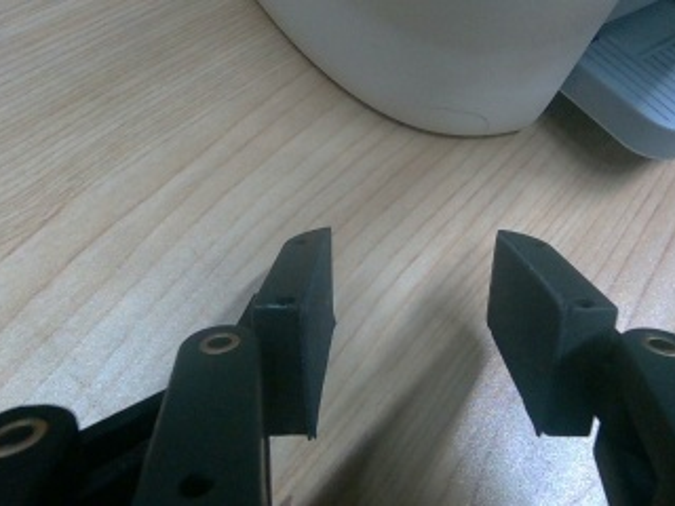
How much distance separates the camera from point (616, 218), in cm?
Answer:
12 cm.
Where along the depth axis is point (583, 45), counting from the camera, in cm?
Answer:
10 cm or so.
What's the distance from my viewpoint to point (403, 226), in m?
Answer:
That's 0.12 m.
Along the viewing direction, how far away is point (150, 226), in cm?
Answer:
Estimated at 12 cm.
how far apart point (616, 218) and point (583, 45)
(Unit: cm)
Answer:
5 cm
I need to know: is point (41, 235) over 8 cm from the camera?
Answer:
yes
